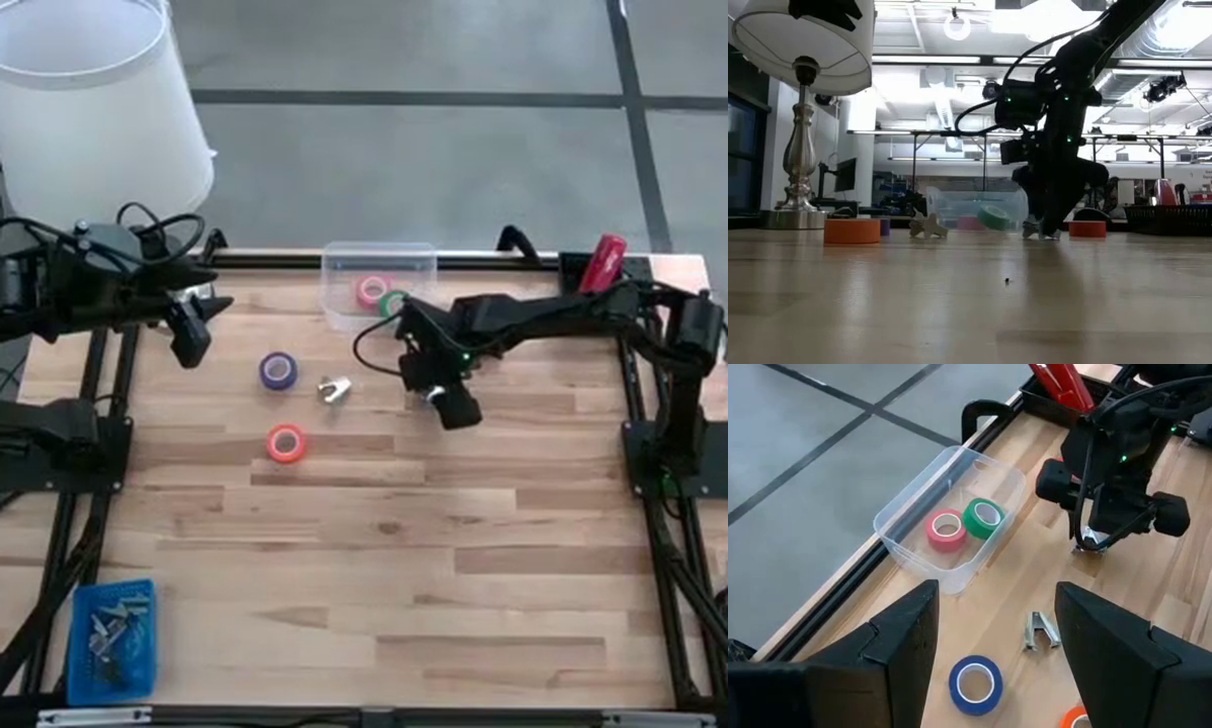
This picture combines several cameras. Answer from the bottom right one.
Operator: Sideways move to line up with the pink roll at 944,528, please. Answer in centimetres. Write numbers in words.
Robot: five centimetres to the left
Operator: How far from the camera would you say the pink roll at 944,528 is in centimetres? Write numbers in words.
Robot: fifty-one centimetres
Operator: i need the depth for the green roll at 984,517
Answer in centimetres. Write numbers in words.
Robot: fifty centimetres
